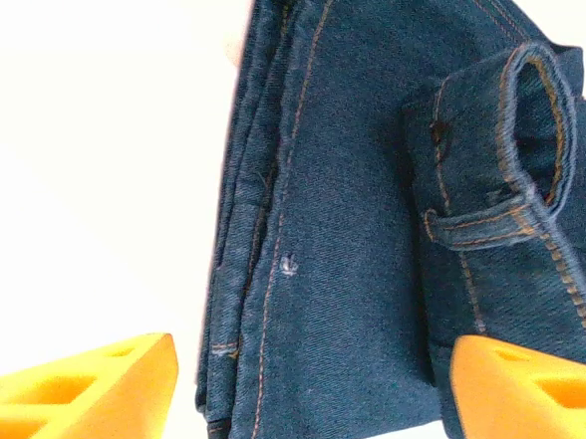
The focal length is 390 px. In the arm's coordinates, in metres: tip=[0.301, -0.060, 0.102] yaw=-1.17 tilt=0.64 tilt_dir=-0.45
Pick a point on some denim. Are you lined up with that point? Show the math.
Denim: pixel (417, 184)
Where the gripper would land, going straight down: (218, 281)
Error right in the picture ≈ 0.096 m
Error up in the picture ≈ 0.043 m
Picture right, in the arm's axes = (cos(yaw), sin(yaw)) = (cos(-1.17), sin(-1.17)) = (0.390, -0.921)
Picture up, in the arm's axes = (-sin(yaw), cos(yaw)) = (0.921, 0.390)
Move = error right × picture right + error up × picture up = 0.096 × (0.390, -0.921) + 0.043 × (0.921, 0.390) = (0.077, -0.072) m
New position = tip + move = (0.301, -0.060) + (0.077, -0.072) = (0.378, -0.132) m
Distance to move = √(0.077² + (-0.072)²) = 0.105 m
Lined up (within 0.02 m)? 0.105 ≥ 0.02, so no
